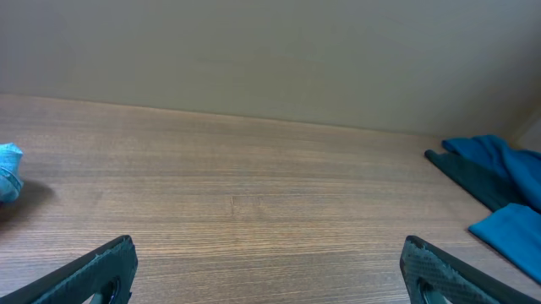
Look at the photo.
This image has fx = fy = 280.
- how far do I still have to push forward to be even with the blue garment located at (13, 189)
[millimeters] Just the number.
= 165
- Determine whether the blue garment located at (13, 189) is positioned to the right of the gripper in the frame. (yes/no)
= no
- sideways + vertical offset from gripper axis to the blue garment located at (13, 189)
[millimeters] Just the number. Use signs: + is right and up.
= -266, -86
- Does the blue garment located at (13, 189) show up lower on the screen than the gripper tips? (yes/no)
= no
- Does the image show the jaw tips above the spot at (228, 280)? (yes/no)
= yes
